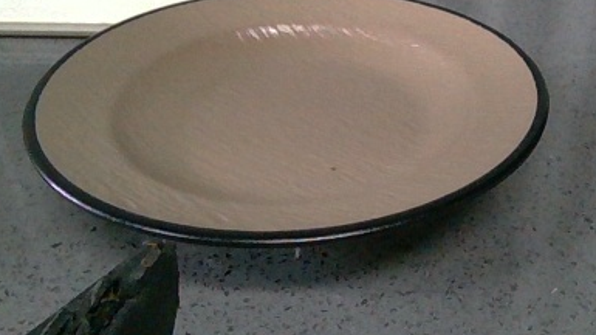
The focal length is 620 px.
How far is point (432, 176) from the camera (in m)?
0.237
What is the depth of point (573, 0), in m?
0.527
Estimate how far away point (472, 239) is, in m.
0.257
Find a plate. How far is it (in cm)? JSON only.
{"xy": [276, 117], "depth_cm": 31.3}
